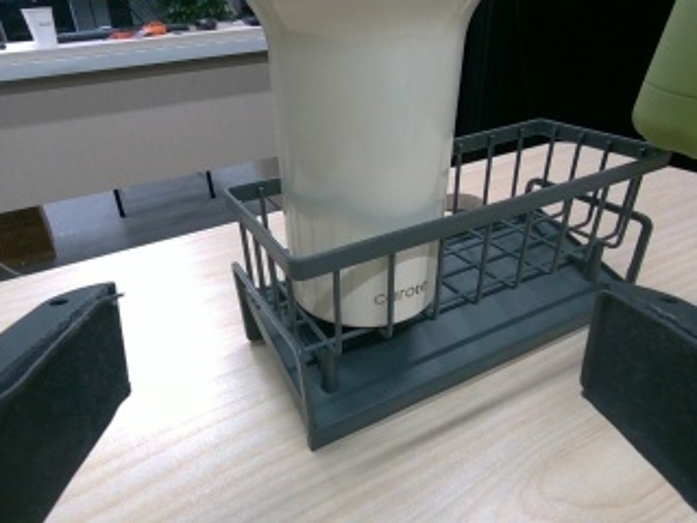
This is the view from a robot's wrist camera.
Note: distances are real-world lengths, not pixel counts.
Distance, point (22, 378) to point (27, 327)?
12 millimeters
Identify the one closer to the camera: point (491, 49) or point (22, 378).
point (22, 378)
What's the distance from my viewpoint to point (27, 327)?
69 millimeters
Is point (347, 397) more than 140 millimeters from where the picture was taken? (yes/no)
yes
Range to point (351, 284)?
214 millimeters
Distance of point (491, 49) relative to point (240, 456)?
1579 millimeters
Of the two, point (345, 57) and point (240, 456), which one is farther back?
point (240, 456)
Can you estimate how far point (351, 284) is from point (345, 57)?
95 millimeters
